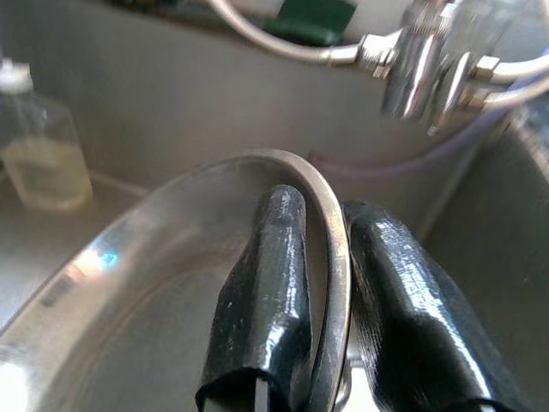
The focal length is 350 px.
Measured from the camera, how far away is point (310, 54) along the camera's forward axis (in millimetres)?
288

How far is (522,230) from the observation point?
205 millimetres

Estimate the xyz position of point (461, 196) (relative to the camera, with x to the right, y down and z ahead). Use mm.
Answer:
(159, -5, 301)

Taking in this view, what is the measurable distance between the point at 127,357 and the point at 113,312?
0.04 meters

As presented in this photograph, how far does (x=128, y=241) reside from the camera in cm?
22.1

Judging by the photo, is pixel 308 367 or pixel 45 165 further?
pixel 45 165

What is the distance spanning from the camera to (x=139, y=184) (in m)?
0.46

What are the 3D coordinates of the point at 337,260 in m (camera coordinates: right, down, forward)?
(0.014, 0.013, 0.078)

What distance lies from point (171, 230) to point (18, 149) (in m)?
0.29

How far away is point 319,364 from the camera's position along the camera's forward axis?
0.218 ft

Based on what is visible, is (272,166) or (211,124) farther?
(211,124)

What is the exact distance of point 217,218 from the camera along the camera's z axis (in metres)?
0.20

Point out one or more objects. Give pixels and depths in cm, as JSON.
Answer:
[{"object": "bowl", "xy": [129, 293], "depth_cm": 21.3}]

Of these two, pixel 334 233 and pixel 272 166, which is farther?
pixel 272 166

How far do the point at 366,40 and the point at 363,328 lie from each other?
157mm

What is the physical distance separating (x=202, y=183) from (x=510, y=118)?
231 millimetres

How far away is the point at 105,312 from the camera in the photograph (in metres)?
0.21

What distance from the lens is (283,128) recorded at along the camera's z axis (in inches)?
13.69
